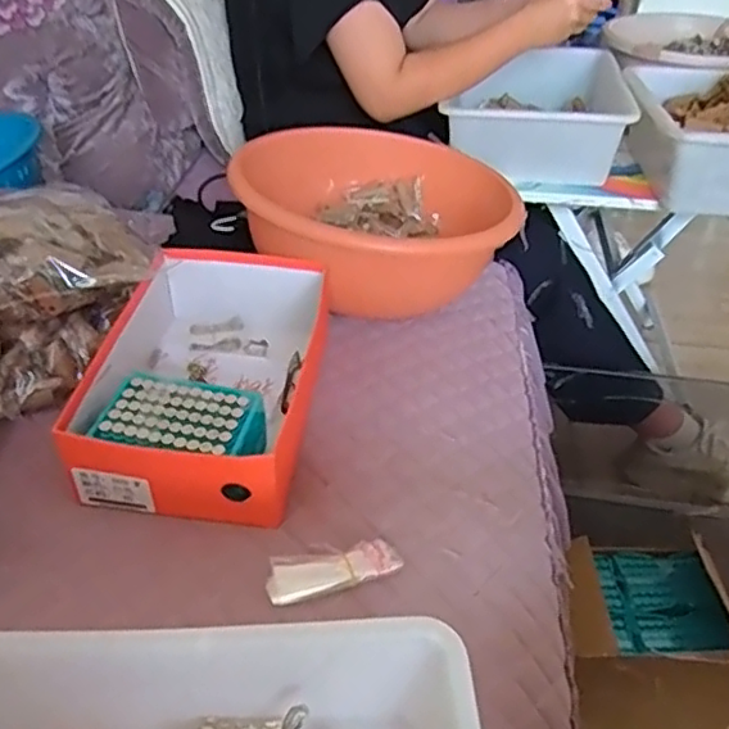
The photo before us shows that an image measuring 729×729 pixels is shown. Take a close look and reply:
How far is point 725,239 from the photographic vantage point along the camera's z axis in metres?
2.150

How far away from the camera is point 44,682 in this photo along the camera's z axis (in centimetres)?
46.7

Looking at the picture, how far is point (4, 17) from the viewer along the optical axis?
3.310 feet

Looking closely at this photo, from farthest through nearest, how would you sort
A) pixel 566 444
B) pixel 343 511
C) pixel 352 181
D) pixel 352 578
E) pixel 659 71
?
pixel 566 444
pixel 659 71
pixel 352 181
pixel 343 511
pixel 352 578

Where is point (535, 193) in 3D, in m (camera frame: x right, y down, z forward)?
(0.256, -0.256, 1.110)

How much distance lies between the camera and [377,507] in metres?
0.684

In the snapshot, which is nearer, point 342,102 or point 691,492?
point 342,102

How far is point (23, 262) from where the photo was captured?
0.720m

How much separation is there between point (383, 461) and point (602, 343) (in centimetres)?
61.9

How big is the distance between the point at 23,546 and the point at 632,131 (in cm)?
104.2

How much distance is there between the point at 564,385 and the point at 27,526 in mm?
848

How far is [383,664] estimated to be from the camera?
0.490 meters

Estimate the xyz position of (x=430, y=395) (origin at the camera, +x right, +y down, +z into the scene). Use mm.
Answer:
(72, 34, 814)

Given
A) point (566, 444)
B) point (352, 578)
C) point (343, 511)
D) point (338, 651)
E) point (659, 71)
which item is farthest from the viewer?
point (566, 444)

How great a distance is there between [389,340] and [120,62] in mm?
662

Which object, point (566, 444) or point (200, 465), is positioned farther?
point (566, 444)

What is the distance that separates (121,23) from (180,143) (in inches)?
7.91

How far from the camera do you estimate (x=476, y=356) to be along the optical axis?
0.884 meters

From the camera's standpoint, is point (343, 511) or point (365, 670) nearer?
point (365, 670)

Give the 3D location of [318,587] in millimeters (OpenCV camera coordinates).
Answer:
(-37, 182, 607)

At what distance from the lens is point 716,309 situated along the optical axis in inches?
68.62

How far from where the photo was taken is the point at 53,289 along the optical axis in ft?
2.391

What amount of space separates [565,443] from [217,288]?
0.851 meters
